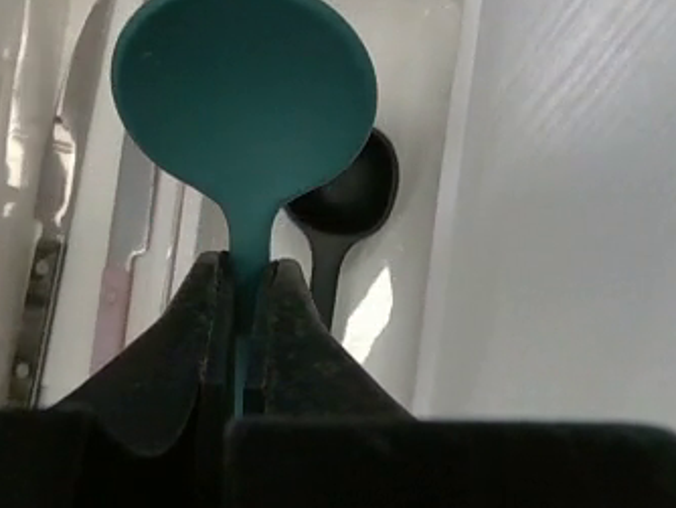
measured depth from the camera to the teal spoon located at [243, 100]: 0.127 m
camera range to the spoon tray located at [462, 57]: 0.265 m
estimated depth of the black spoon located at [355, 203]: 0.307 m
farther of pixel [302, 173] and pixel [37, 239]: Pixel [37, 239]
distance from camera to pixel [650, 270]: 0.312 m
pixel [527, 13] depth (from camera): 0.319 m
